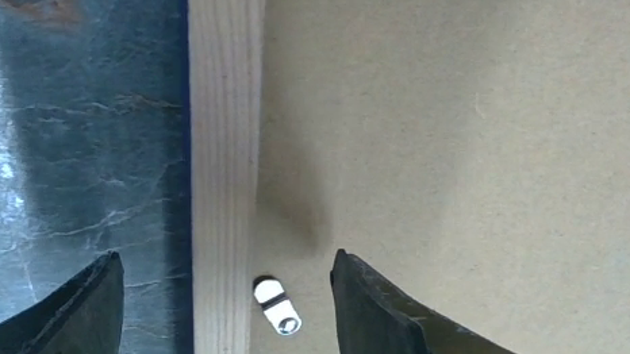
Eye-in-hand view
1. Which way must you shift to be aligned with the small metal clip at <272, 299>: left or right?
Right
